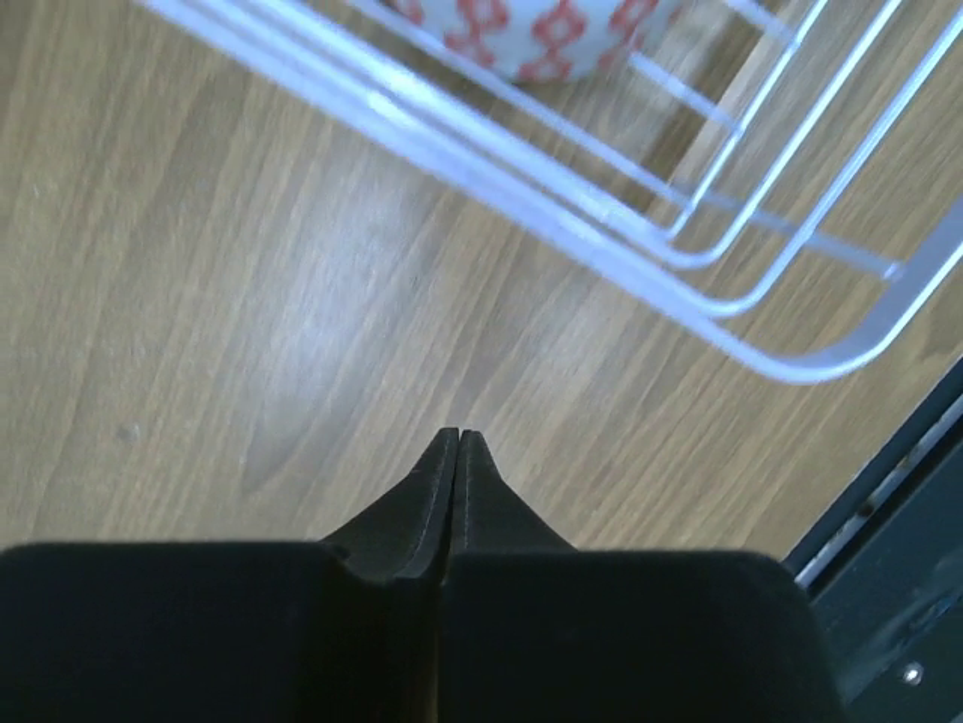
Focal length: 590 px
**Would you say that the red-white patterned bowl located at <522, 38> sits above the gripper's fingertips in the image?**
Yes.

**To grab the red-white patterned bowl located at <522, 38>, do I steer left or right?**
Right, that's it.

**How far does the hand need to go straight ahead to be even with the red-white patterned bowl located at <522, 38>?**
About 8.8 centimeters, forward only.

